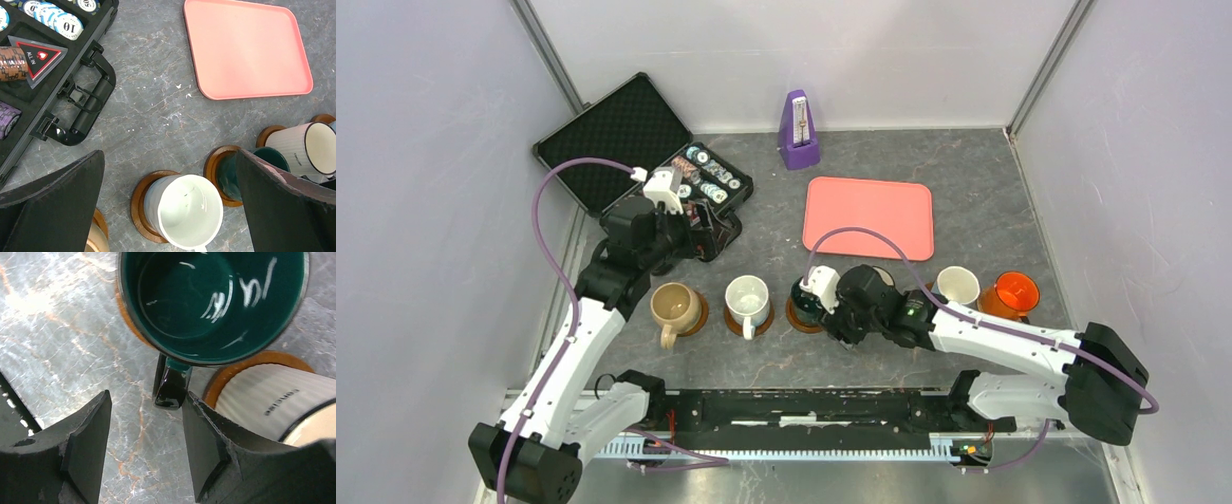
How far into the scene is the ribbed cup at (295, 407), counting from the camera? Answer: About 120 mm.
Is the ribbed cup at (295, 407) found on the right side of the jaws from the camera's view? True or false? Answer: True.
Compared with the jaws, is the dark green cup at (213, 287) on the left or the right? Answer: Right.
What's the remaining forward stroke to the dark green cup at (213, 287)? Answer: About 80 mm.
